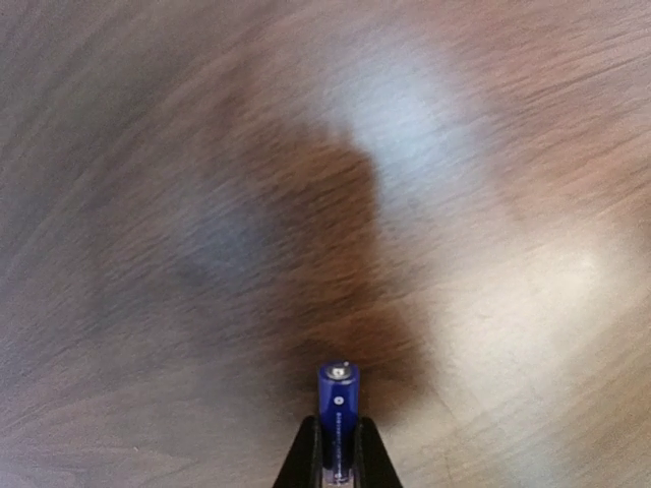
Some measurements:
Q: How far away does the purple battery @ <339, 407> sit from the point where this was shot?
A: Approx. 85 millimeters
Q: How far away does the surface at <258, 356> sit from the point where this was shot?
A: Approx. 95 millimeters
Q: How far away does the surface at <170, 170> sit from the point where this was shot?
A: Approx. 84 millimeters
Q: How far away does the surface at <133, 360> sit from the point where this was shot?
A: Approx. 100 millimeters
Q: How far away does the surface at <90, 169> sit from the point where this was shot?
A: Approx. 85 millimeters
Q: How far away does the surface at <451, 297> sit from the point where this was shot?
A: Approx. 87 millimeters
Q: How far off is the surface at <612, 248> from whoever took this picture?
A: Approx. 80 millimeters
